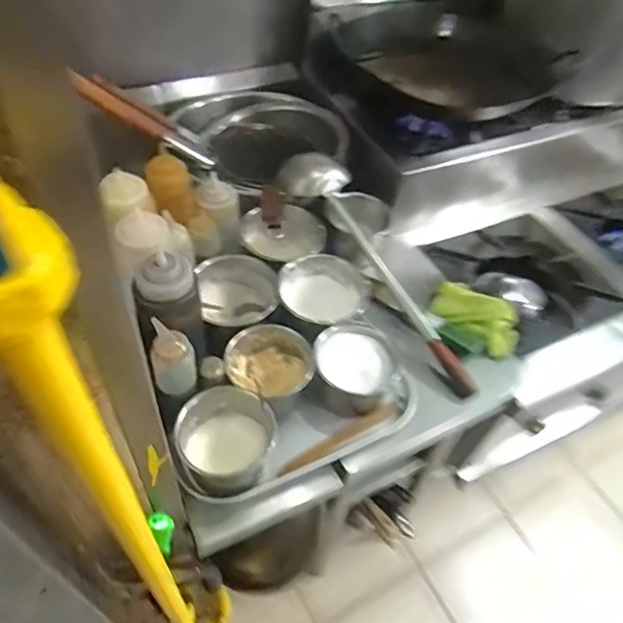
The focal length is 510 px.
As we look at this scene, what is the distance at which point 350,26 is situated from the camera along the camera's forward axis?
1.025 metres

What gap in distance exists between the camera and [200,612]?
107.4 centimetres

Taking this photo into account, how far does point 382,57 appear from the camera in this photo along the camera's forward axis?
3.704ft

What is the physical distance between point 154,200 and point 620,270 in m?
0.910

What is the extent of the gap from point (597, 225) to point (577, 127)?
0.224m

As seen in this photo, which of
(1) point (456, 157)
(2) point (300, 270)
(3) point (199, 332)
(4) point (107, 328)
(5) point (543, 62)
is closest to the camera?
(4) point (107, 328)

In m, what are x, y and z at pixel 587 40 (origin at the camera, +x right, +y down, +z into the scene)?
(0.549, -0.538, 1.020)

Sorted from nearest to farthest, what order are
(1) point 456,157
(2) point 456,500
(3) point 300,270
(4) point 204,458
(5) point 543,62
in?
(4) point 204,458 < (3) point 300,270 < (1) point 456,157 < (5) point 543,62 < (2) point 456,500

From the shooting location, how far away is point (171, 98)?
103.3cm

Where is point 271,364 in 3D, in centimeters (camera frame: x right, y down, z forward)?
(-5.8, 7.7, 74.2)

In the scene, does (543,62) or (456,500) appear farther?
(456,500)

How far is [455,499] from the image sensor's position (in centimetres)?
142.8

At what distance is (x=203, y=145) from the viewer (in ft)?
3.324

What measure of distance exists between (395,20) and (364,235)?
47.6 centimetres

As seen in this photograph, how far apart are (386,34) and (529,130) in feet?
1.176

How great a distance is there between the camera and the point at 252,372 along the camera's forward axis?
0.738 m

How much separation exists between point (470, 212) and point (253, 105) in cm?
50.4

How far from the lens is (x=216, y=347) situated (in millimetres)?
736

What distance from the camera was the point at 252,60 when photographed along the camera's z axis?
1.052m

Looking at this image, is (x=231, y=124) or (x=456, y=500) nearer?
(x=231, y=124)

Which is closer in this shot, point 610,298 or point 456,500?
point 610,298

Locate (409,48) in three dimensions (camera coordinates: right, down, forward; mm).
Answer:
(213, -571, 1113)

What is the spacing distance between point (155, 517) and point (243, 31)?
0.913m
